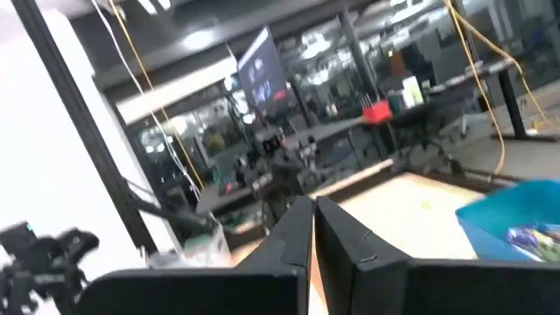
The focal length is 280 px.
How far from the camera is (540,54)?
357.3 cm

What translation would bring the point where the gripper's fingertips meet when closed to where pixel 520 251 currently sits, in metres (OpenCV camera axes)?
(0.222, 0.073, 0.167)

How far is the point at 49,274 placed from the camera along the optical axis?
617 millimetres

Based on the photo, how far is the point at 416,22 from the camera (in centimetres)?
359.5

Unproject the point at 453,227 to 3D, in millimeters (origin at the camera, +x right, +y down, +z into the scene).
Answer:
(284, 115, 472)

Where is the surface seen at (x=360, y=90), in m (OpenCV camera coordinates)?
(0.976, -0.877, 3.660)

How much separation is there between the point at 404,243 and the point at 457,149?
348.9cm

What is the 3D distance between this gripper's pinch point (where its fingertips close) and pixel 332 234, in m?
0.035

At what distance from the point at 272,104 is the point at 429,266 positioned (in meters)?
1.364

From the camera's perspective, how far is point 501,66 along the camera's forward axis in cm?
249.9

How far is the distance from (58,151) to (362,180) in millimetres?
2867

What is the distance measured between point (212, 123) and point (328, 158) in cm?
153.3

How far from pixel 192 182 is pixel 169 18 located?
1.998m

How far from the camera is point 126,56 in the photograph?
3.344m

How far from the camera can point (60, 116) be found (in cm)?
258.2

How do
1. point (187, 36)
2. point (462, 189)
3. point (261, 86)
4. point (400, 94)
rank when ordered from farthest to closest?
point (187, 36)
point (400, 94)
point (261, 86)
point (462, 189)

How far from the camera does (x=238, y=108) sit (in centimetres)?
360.6

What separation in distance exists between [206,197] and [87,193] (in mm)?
1970

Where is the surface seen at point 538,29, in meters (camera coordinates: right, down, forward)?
(3.190, -1.623, 3.533)

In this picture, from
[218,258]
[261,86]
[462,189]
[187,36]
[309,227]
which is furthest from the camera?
[187,36]

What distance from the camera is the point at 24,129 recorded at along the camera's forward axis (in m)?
2.449

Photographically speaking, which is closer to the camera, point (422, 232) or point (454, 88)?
point (422, 232)

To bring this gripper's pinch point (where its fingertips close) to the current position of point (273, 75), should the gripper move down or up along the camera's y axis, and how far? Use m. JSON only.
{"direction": "up", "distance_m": 0.396}

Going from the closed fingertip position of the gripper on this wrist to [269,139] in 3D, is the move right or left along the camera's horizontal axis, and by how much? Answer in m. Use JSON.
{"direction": "left", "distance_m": 0.045}

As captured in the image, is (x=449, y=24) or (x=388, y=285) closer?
(x=388, y=285)

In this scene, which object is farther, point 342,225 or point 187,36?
point 187,36

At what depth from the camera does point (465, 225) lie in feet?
1.176
